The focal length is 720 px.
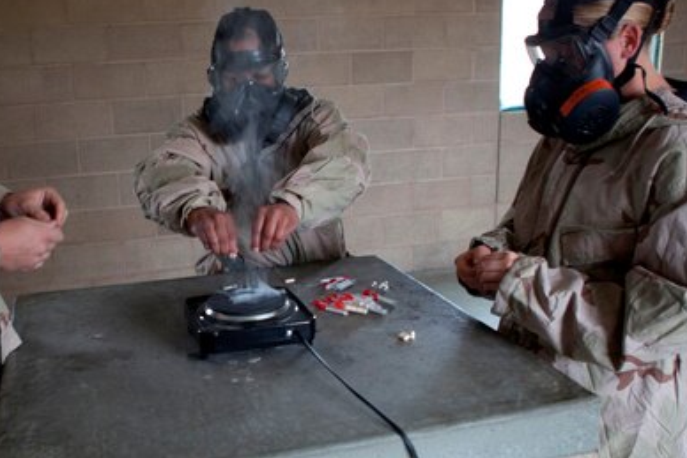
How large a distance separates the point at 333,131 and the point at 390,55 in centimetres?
258

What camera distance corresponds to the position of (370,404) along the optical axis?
1091 mm

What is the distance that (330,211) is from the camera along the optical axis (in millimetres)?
1751

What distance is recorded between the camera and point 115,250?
4.01 metres

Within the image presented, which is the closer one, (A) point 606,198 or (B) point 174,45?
(A) point 606,198

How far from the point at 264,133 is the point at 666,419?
122 cm

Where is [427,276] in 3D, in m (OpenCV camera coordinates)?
(0.53, 0.31, 4.69)

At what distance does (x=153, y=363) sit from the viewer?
1248 mm

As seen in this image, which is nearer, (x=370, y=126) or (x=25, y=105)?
(x=25, y=105)

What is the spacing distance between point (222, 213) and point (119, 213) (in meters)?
2.59

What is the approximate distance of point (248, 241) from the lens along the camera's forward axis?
1748 mm

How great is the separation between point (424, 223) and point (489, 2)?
1.39m

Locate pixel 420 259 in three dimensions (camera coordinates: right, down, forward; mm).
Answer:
(490, 199, 4740)

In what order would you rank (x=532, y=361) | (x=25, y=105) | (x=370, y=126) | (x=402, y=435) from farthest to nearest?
(x=370, y=126) > (x=25, y=105) > (x=532, y=361) > (x=402, y=435)

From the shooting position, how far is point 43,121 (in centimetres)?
376

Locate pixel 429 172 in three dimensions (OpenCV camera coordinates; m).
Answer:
(0.53, -0.35, 4.64)

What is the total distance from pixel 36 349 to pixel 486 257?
87 cm

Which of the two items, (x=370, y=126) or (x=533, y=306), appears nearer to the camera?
(x=533, y=306)

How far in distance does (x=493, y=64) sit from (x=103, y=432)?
4.08 metres

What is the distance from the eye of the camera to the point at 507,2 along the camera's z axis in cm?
468

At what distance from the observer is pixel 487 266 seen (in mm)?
1376

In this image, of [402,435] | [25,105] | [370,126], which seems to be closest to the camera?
[402,435]

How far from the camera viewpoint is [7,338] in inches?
50.0
